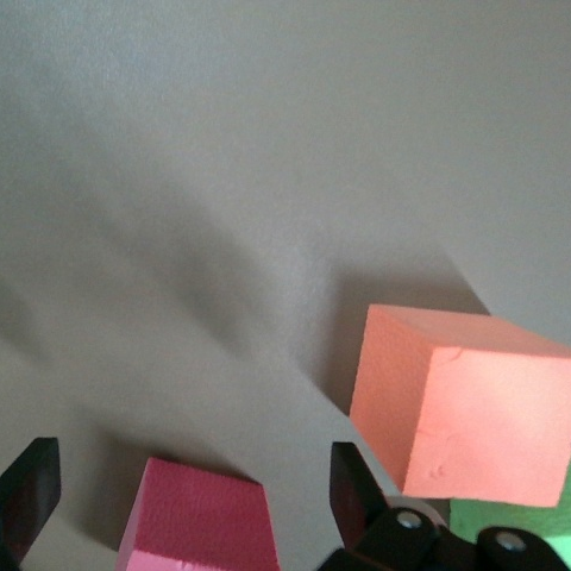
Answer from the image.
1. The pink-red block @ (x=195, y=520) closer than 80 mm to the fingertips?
yes
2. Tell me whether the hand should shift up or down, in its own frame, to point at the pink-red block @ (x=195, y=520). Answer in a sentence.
In the gripper's own frame, the vertical direction toward the pink-red block @ (x=195, y=520) is down.
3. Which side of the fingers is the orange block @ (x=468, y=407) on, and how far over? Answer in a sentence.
With respect to the gripper tips, the lateral displacement of the orange block @ (x=468, y=407) is 10 cm right.
